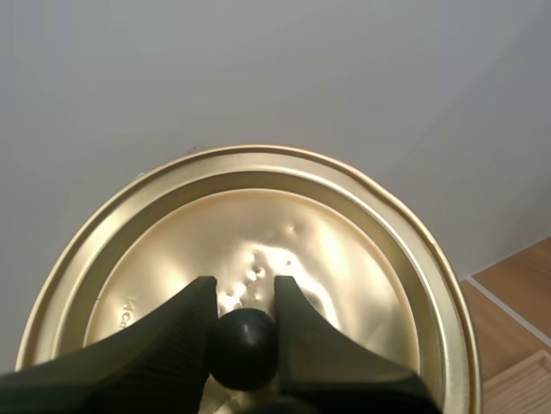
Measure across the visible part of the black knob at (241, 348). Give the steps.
Actual size ~ 2.6 cm
Opposite edges: (237, 389), (247, 308)
Size in pixels = sqrt((247 - 237)**2 + (389 - 308)**2) = 82 px
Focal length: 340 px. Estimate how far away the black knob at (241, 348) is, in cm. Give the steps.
Depth = focal length * actual size / size in pixels = 340 * 2.6 / 82 = 10.8 cm
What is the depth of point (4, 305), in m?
0.276
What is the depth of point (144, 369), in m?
0.068
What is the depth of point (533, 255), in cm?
61.9
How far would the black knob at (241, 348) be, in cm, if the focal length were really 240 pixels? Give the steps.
Depth = focal length * actual size / size in pixels = 240 * 2.6 / 82 = 7.6 cm
